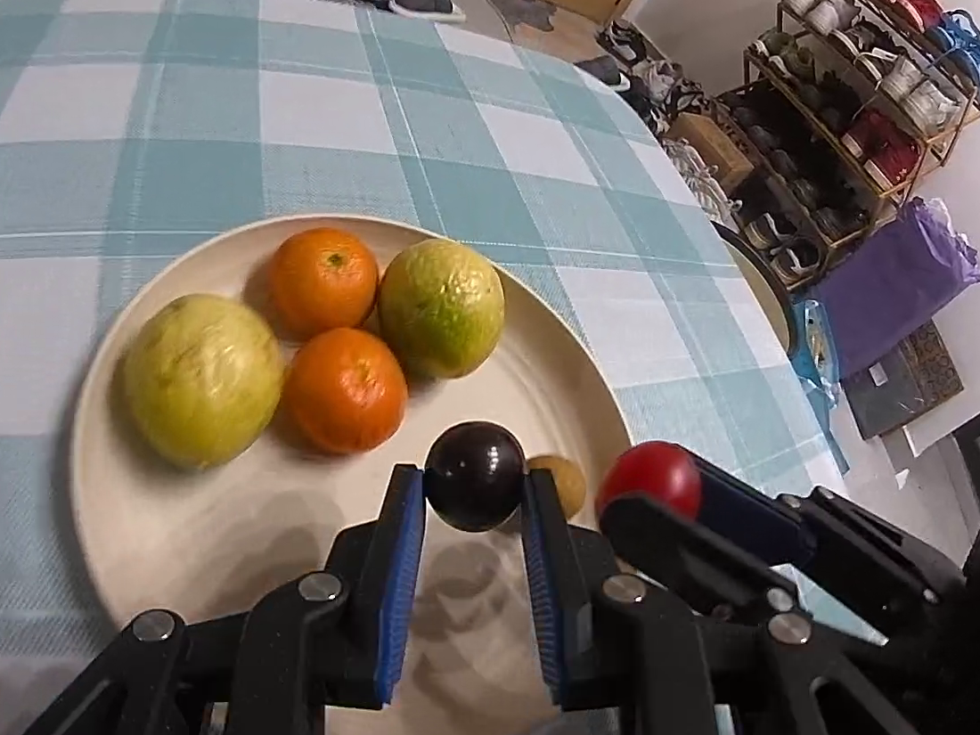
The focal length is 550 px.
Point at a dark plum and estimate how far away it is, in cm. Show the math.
Location: (474, 476)
Edge pixels: (474, 421), (474, 533)
Span in pixels = 533 − 421 = 112 px
Real span ≈ 2.7 cm
Distance from the camera = focal length × real span ÷ span in pixels = 550 × 2.7 ÷ 112 = 13.3 cm
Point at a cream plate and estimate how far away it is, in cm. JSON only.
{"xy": [132, 522], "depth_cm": 15.0}
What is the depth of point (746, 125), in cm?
164.5
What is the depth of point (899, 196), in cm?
129.9
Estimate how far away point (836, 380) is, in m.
1.067
